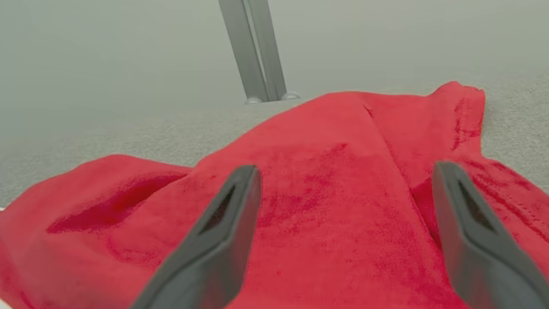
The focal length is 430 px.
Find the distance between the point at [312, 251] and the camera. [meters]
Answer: 0.244 m
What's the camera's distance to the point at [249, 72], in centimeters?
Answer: 76.5 cm
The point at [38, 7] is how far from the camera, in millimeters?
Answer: 755 mm
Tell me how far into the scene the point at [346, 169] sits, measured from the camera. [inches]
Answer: 10.8 in
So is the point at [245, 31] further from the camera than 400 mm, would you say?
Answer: yes
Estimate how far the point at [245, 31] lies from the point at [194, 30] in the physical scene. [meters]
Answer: 0.086 m
